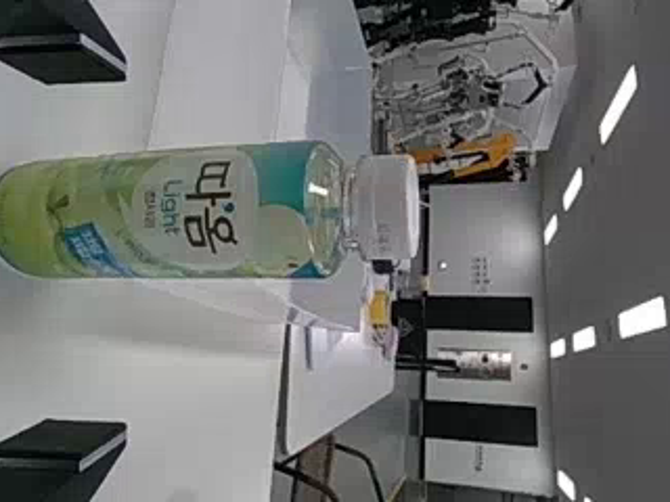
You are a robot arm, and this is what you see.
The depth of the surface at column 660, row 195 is 4.06 meters.
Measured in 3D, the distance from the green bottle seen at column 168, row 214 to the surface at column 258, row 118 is 0.12 meters.
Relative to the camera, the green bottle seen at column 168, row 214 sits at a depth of 0.17 meters.
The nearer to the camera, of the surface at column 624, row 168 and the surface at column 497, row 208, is the surface at column 624, row 168.
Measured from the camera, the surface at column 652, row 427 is 4.18 meters away.
